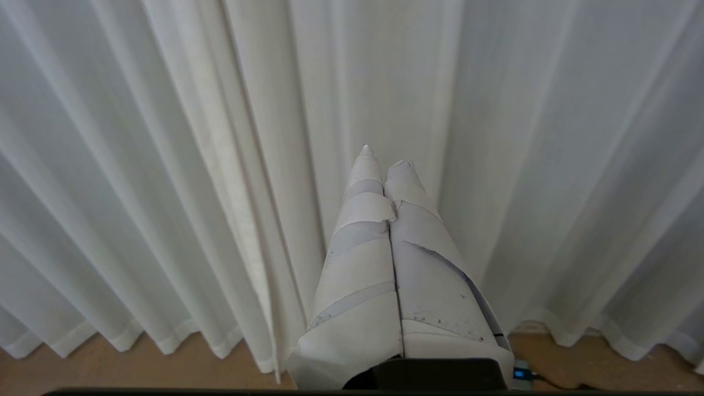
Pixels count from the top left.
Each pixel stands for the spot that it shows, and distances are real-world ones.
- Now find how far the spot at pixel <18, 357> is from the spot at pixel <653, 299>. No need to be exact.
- approx. 2.05m
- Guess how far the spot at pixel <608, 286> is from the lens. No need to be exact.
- approx. 0.97m
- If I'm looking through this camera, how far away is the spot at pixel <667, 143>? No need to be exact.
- approx. 0.68m
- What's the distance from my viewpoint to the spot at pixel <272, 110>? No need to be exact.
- approx. 0.63m
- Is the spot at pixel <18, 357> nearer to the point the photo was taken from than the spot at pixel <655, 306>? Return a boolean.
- false
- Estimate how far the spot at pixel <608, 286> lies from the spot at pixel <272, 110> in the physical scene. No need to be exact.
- approx. 0.98m
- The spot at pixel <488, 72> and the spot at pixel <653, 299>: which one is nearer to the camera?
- the spot at pixel <488, 72>
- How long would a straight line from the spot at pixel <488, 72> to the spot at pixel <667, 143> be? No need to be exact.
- approx. 0.40m
